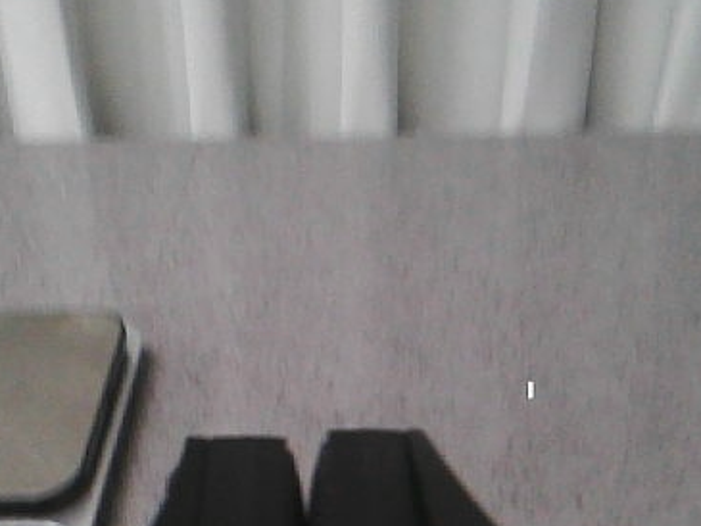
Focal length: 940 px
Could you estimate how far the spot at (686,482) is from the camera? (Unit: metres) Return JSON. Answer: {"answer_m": 0.474}
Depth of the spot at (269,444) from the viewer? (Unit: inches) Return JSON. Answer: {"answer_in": 4.2}
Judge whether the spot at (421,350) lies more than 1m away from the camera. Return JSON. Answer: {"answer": false}
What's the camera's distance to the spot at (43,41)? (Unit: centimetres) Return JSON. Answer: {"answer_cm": 76.9}
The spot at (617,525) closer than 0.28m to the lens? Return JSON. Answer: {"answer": false}
